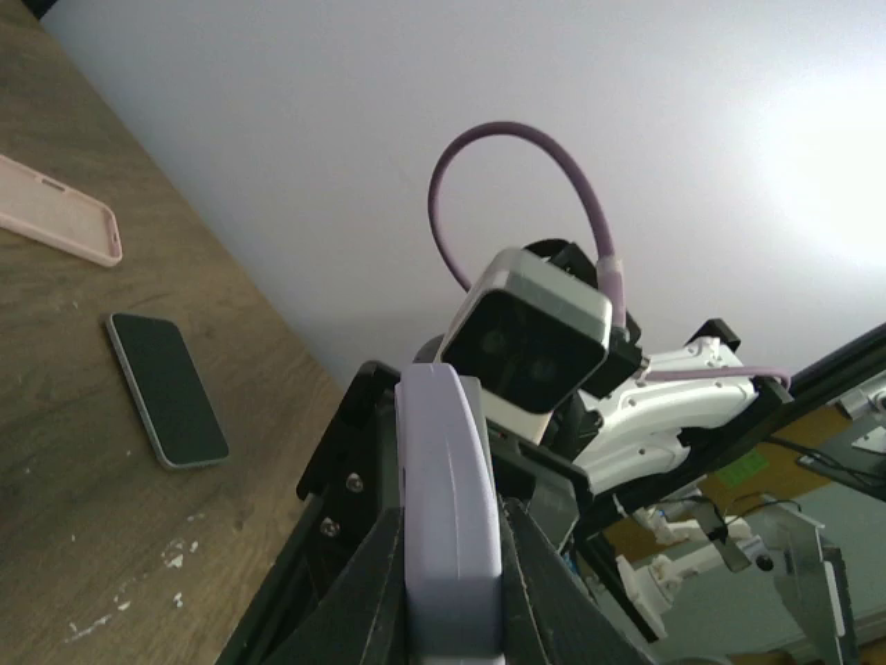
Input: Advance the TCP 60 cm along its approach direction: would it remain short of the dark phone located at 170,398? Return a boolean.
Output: false
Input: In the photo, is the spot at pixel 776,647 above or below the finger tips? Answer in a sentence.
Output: In the photo, the spot at pixel 776,647 is below the finger tips.
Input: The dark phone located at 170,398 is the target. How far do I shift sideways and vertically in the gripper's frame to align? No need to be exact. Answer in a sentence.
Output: To center the dark phone located at 170,398 on the tool axis, the gripper moves 23 cm left and 17 cm down.
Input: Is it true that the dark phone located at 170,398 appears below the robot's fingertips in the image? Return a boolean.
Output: False.
